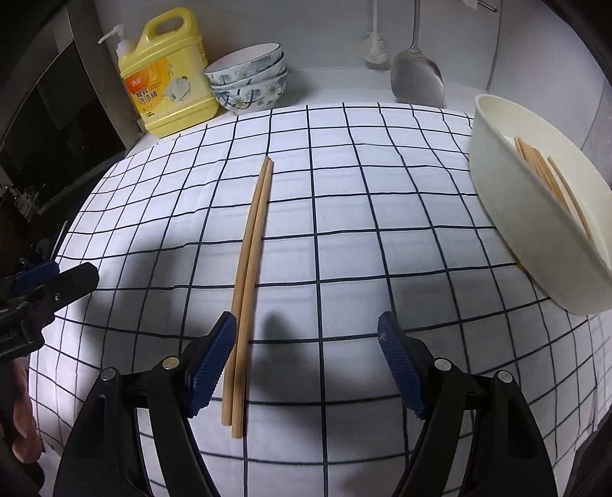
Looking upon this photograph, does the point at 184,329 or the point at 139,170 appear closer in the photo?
the point at 184,329

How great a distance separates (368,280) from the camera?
0.151 meters

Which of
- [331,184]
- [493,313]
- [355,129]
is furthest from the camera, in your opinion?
[355,129]

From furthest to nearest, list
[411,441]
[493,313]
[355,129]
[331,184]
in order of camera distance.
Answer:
[355,129], [331,184], [493,313], [411,441]

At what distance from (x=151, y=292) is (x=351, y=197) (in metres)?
0.184

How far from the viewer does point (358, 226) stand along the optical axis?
0.174 meters

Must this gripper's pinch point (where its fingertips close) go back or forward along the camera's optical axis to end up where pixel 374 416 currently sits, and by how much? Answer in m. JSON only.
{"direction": "back", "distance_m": 0.021}

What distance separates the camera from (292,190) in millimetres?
200

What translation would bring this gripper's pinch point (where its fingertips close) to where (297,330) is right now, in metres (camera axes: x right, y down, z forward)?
(-0.007, 0.006, 0.010)

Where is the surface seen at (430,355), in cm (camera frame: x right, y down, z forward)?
(4.8, 3.7, 7.7)

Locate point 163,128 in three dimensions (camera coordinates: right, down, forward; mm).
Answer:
(-240, -222, 294)

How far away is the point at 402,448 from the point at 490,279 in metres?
0.136

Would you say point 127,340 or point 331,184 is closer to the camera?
point 127,340

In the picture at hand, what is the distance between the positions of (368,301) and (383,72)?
1.329ft

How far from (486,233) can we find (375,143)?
150 millimetres

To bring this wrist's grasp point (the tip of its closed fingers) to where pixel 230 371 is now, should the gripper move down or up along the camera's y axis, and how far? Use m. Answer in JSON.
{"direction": "down", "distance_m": 0.030}

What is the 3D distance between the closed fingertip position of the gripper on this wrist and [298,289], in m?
0.031

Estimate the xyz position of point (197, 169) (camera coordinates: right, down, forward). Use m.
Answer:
(-0.126, -0.105, 0.236)

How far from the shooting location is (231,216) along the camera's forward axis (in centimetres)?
19.0

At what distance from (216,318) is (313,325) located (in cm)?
6.4

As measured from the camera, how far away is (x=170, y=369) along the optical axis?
0.216ft

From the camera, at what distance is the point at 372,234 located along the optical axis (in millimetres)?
169

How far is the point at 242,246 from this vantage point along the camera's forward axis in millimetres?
172

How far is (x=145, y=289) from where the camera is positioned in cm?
16.3

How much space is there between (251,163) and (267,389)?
0.682ft

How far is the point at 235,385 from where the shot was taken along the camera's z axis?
0.121 m
